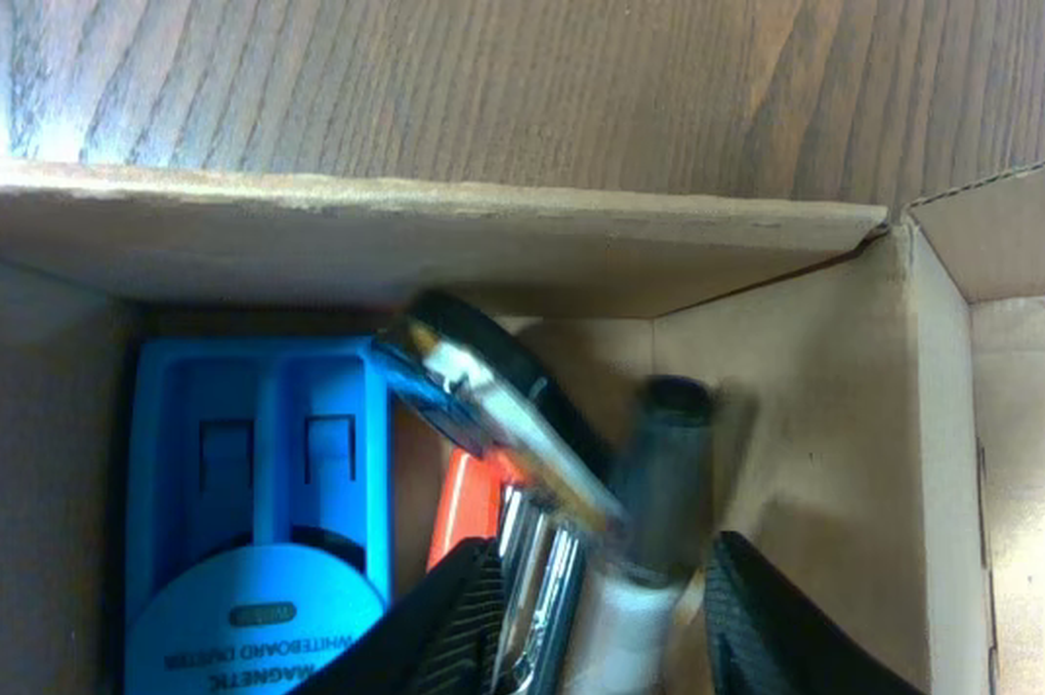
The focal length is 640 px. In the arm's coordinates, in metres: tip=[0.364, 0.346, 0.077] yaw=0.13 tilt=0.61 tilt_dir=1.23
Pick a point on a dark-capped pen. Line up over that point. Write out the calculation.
Dark-capped pen: pixel (653, 479)
Going straight down, the gripper lands at: (521, 514)
Gap right in the picture ≈ 0.021 m
Gap up in the picture ≈ 0.012 m
Picture right, in the arm's axes = (cos(yaw), sin(yaw)) = (cos(0.13), sin(0.13)) = (0.992, 0.130)
Picture up, in the arm's axes = (-sin(yaw), cos(yaw)) = (-0.130, 0.992)
Move = gap right × picture right + gap up × picture up = 0.021 × (0.992, 0.130) + 0.012 × (-0.130, 0.992) = (0.019, 0.015) m
Target = tip + move = (0.364, 0.346) + (0.019, 0.015) = (0.383, 0.361) m
Length of the move = √(0.019² + 0.015²) = 0.024 m
Lined up before the move (within 0.02 m)? 0.024 ≥ 0.02, so no
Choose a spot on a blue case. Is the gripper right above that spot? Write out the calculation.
Blue case: pixel (254, 528)
Going straight down, the gripper lands at: (521, 514)
Gap right in the picture ≈ -0.059 m
Gap up in the picture ≈ 0.001 m
Picture right, in the arm's axes = (cos(yaw), sin(yaw)) = (cos(0.13), sin(0.13)) = (0.992, 0.130)
Picture up, in the arm's axes = (-sin(yaw), cos(yaw)) = (-0.130, 0.992)
Move = gap right × picture right + gap up × picture up = -0.059 × (0.992, 0.130) + 0.001 × (-0.130, 0.992) = (-0.059, -0.007) m
Target = tip + move = (0.364, 0.346) + (-0.059, -0.007) = (0.305, 0.339) m
Length of the move = √((-0.059)² + (-0.007)²) = 0.059 m
Lined up (within 0.02 m)? 0.059 ≥ 0.02, so no
